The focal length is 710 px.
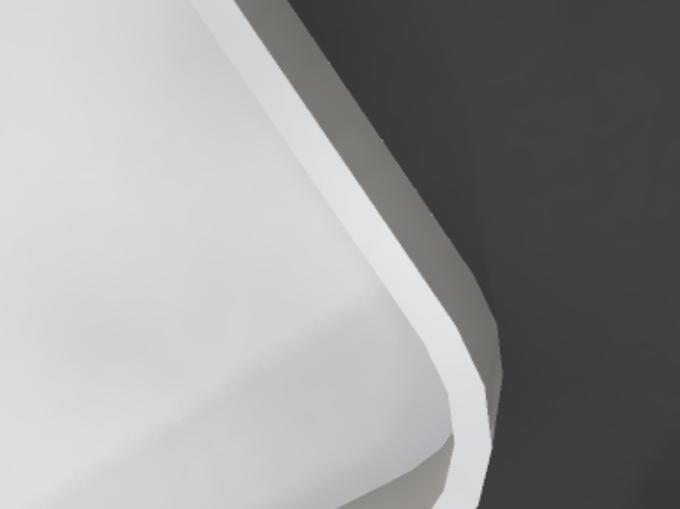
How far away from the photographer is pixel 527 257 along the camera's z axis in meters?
0.17

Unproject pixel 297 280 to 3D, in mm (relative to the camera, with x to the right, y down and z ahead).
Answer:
(-11, 7, 183)

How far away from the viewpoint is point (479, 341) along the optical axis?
0.492ft

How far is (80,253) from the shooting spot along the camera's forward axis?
200 mm

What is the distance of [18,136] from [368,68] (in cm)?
10.1

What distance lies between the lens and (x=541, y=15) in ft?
0.51

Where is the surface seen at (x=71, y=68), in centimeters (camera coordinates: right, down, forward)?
(-7.1, -4.9, 18.8)

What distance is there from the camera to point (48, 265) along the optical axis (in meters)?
0.20

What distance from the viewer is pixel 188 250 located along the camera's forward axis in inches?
7.49

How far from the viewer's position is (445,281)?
14.9 centimetres

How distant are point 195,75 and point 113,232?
0.05 metres

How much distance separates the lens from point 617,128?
6.20 inches
